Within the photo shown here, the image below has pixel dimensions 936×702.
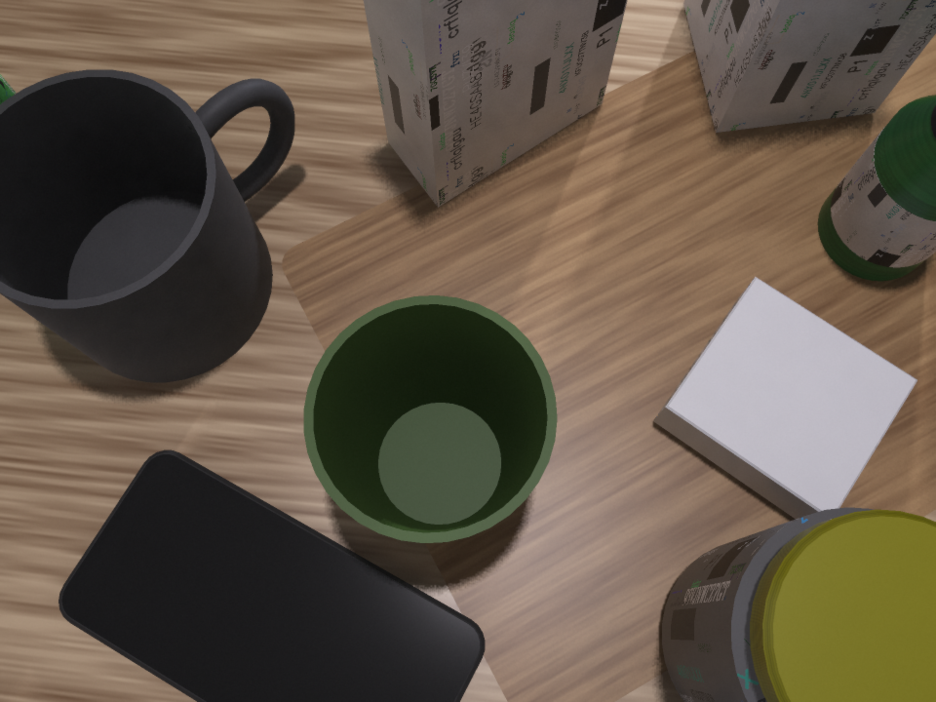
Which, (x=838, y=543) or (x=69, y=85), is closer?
(x=838, y=543)

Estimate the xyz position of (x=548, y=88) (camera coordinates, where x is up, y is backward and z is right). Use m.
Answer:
(0.105, -0.358, 0.032)

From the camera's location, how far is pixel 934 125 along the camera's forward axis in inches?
11.97

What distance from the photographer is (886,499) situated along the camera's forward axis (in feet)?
1.148

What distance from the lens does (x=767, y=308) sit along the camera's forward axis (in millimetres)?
347

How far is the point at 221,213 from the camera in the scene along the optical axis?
30.4cm

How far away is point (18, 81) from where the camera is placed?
16.12 inches

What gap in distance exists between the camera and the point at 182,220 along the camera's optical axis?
38.4 centimetres

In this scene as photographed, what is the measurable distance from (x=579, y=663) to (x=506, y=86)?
0.712ft

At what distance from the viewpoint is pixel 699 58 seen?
0.407m

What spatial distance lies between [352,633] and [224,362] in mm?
121

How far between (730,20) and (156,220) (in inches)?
9.97

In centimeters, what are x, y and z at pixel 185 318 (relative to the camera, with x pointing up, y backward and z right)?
(1.2, -31.8, -10.0)

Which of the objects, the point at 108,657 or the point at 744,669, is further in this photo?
the point at 108,657

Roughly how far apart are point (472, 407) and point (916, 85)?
0.253 m

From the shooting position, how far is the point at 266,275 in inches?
14.53

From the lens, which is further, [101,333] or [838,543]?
[101,333]
